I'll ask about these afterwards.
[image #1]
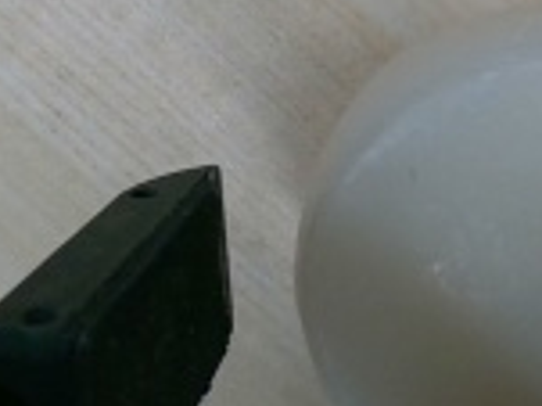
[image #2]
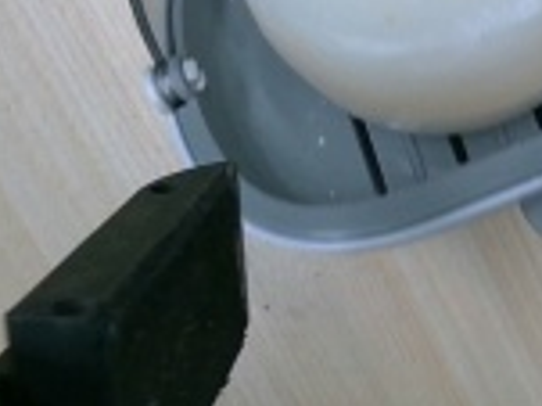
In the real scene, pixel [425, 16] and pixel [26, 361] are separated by 8.7 cm, point to point.
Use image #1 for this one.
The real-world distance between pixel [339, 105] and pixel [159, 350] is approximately 6.0 cm.
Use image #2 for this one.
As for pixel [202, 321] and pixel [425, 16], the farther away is pixel [425, 16].
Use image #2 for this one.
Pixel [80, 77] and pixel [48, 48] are 1.0 cm apart.
